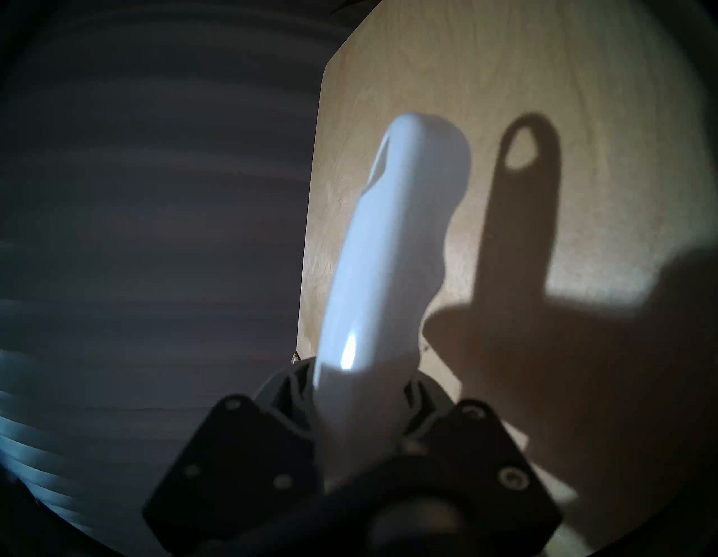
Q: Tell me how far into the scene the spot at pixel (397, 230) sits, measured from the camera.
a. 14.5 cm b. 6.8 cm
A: b
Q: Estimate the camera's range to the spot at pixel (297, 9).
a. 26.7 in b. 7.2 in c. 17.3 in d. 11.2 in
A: a
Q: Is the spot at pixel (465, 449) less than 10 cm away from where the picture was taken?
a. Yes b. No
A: a
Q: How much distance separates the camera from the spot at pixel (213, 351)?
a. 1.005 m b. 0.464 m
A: a
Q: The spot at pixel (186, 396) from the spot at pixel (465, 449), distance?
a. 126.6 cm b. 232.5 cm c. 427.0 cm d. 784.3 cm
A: a
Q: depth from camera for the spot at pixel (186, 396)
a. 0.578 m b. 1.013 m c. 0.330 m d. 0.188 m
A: b
